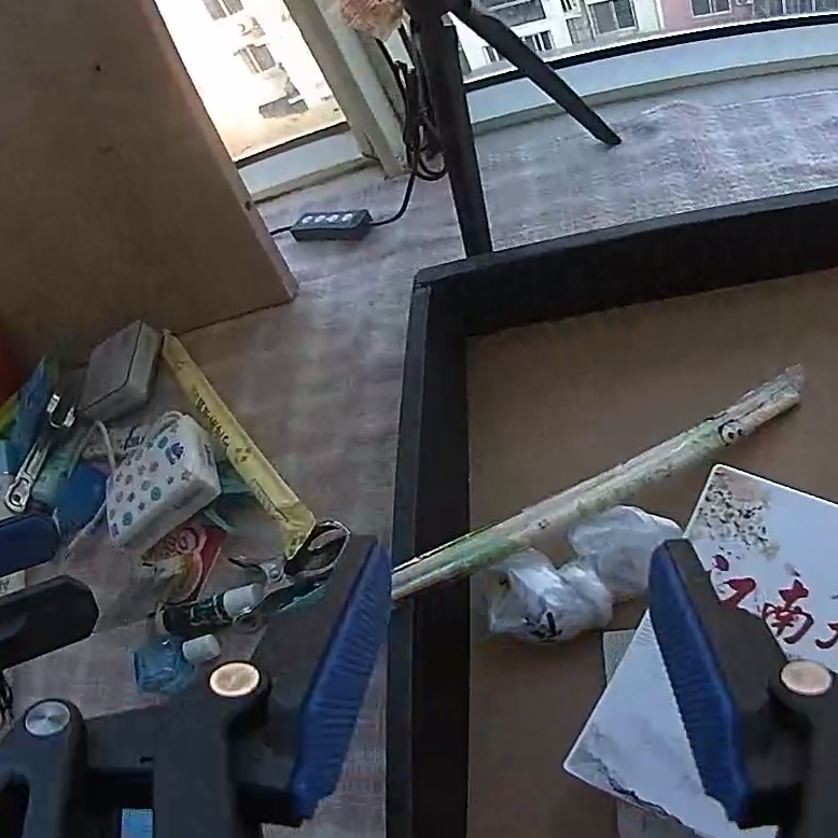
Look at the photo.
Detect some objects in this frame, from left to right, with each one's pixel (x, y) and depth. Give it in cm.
yellow ruler: [294, 519]; 30.4 cm
crumpled plastic bag: [531, 599]; 24.3 cm
crumpled plastic bag: [618, 544]; 24.8 cm

